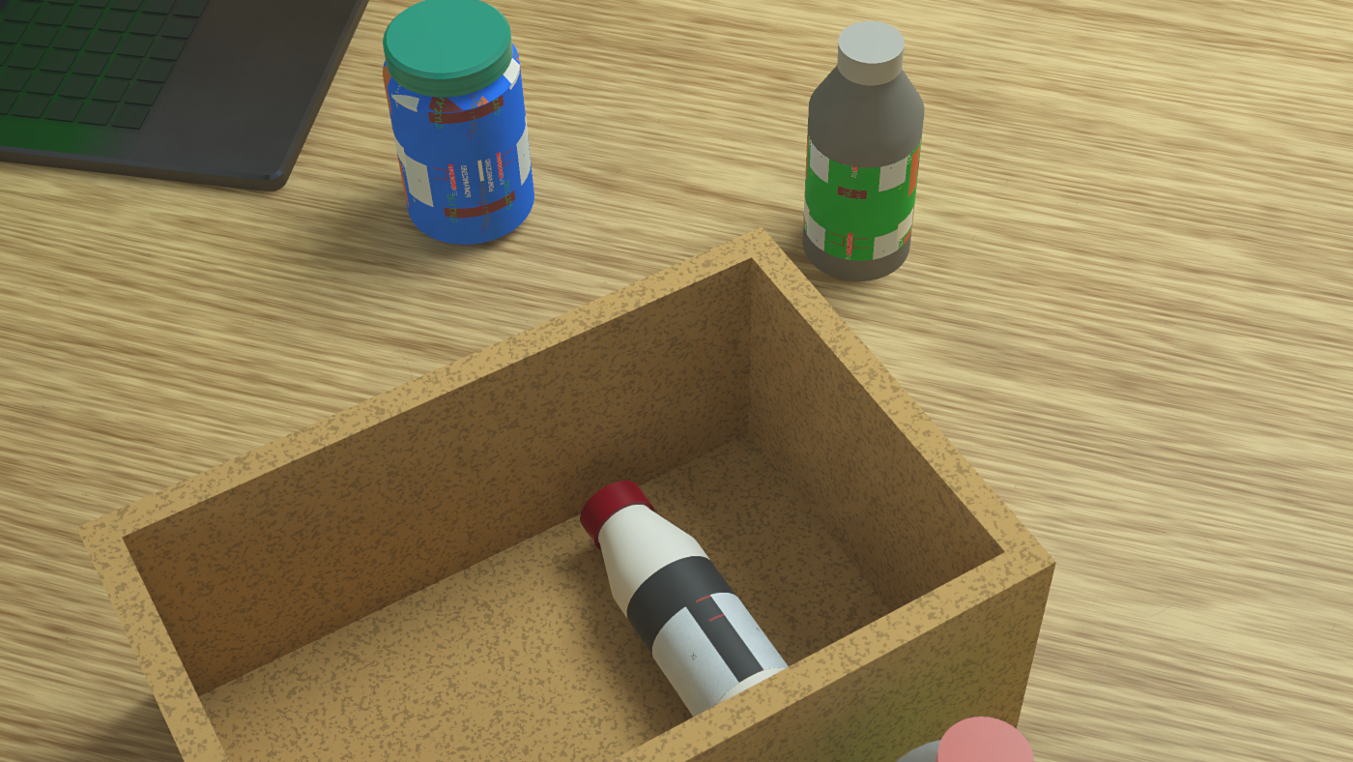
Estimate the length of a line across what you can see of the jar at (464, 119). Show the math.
Actual span ~ 6.4 cm
Endpoints: (392, 128), (525, 113)
Span in the image = sqrt((525 - 392)**2 + (128 - 113)**2) = 134 px
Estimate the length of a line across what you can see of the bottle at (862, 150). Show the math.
Actual span ~ 5.3 cm
Endpoints: (807, 148), (919, 154)
Span in the image = sqrt((919 - 807)**2 + (154 - 148)**2) = 112 px
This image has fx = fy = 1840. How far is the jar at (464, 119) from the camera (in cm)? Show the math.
Distance = focal length * actual span / span in the image = 1840 * 6.4 / 134 = 87.9 cm
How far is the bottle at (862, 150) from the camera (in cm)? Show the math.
Distance = focal length * actual span / span in the image = 1840 * 5.3 / 112 = 87.1 cm
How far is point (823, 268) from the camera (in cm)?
92.2
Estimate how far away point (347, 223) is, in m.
0.954
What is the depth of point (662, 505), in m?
0.829
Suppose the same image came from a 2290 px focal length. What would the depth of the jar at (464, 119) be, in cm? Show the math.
Distance = focal length * actual span / span in the image = 2290 * 6.4 / 134 = 109.4 cm
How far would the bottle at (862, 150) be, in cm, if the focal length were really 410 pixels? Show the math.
Distance = focal length * actual span / span in the image = 410 * 5.3 / 112 = 19.4 cm
